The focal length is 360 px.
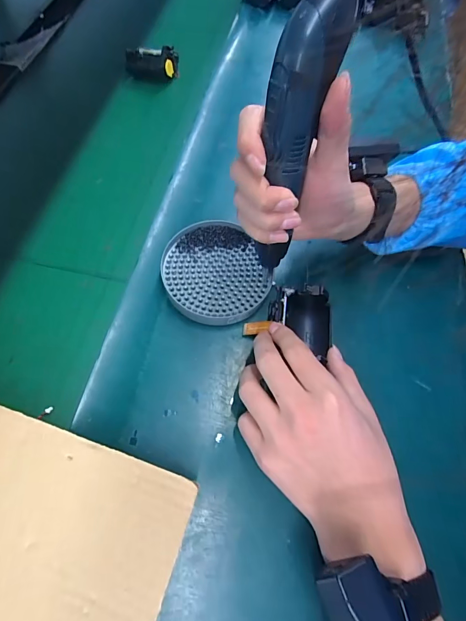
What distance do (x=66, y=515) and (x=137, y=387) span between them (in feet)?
0.364

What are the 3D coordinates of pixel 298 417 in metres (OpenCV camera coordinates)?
(0.044, 0.073, 0.257)

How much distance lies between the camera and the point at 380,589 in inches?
8.30

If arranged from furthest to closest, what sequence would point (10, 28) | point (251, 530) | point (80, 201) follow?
point (10, 28), point (80, 201), point (251, 530)

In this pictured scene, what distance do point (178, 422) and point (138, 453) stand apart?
0.134ft

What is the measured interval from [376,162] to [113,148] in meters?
0.335

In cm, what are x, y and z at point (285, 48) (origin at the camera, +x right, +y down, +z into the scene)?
(3.0, -15.7, 20.7)

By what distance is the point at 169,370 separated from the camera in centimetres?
33.4

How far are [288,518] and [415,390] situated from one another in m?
0.165

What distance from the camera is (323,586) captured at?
0.207 metres

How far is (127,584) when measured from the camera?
223 mm

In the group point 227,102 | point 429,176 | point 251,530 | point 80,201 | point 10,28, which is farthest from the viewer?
point 10,28

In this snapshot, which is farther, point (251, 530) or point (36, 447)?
point (251, 530)

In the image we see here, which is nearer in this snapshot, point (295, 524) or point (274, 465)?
point (274, 465)

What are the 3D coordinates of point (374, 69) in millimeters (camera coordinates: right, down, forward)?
(233, -405, 588)

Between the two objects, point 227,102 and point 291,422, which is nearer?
point 291,422

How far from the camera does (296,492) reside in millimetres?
264

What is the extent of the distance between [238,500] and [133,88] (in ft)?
1.839

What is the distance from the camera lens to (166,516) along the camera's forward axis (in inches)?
9.45

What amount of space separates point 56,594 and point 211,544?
0.109 meters

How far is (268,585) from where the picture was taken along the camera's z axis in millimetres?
274

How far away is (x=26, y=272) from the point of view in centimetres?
37.7

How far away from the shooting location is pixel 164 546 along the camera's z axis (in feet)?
0.762
